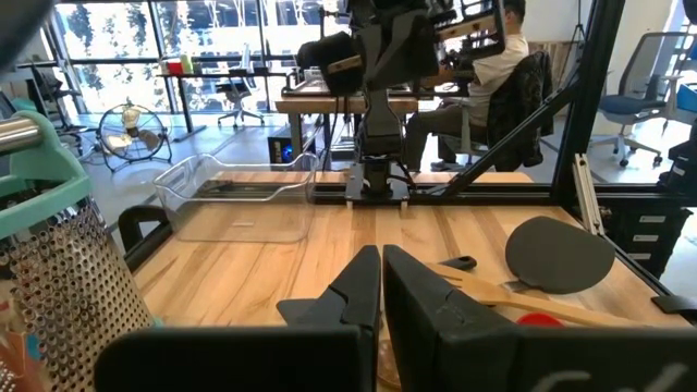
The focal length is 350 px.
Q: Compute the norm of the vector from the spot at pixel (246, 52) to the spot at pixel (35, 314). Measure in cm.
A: About 407.8 centimetres, straight-line.
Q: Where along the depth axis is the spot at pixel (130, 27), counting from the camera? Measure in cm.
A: Maybe 388.2 centimetres.
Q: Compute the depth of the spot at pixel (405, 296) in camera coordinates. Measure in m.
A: Depth: 0.076 metres.
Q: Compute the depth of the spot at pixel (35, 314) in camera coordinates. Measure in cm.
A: Close to 25.9 centimetres.
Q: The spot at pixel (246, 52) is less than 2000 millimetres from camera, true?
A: No
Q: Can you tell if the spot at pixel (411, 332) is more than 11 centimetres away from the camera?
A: No
